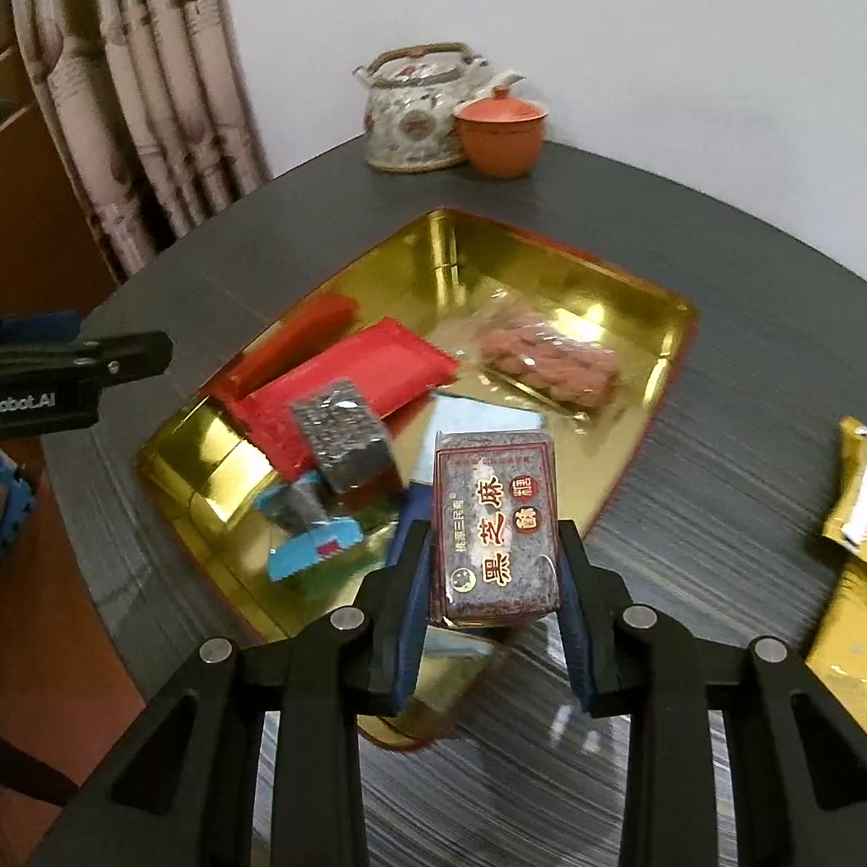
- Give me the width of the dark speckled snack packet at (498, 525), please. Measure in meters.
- 0.030 m.
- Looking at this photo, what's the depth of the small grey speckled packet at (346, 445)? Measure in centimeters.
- 15.2 cm.
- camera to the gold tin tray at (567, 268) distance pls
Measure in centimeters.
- 24.3 cm.
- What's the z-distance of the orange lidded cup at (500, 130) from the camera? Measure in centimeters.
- 33.1 cm.
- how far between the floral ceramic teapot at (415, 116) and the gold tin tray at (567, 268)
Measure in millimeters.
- 259 mm.
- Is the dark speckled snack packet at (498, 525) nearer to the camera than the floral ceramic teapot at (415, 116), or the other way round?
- The dark speckled snack packet.
